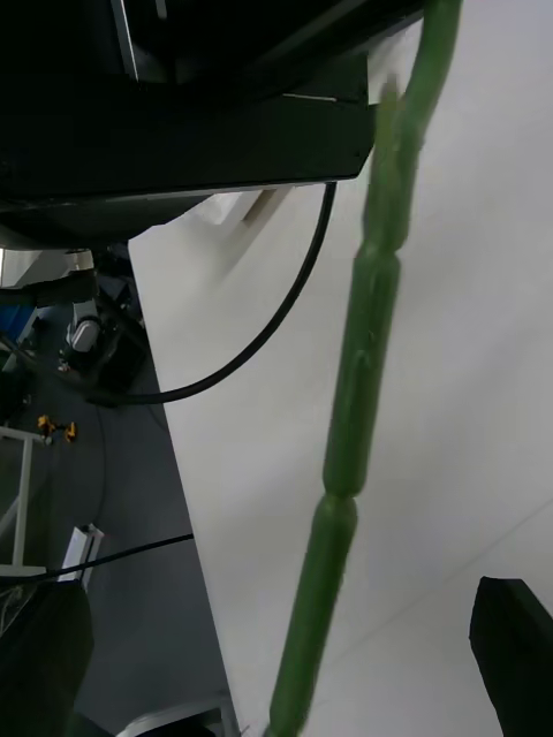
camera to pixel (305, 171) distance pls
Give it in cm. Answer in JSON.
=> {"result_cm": 11.1}
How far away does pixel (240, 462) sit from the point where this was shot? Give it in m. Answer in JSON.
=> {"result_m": 0.438}
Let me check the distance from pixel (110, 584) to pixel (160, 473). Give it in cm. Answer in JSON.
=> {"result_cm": 55.9}
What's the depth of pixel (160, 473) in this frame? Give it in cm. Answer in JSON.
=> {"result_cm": 202.5}
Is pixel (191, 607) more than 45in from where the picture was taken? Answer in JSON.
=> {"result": true}
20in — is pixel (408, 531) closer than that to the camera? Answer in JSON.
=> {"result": true}
